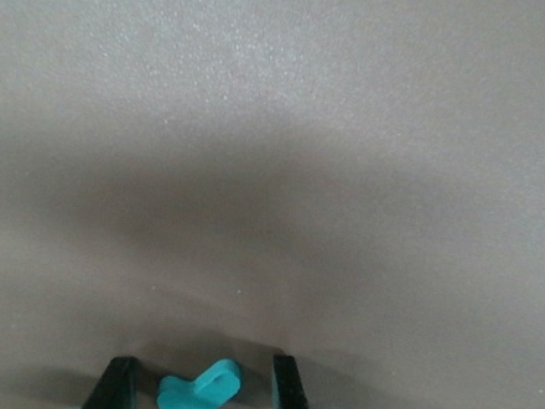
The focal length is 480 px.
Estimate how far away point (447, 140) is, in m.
0.147
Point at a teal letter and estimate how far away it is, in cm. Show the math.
Location: (198, 393)
Opposite edges: (159, 408), (240, 383)
Apparent size = √((240 − 159)² + (408 − 383)²) = 85 px
Physical size ≈ 2.7 cm
Distance = focal length × physical size / apparent size = 480 × 2.7 / 85 = 15.2 cm
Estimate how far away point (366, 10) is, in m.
0.139
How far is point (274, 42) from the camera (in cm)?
14.0
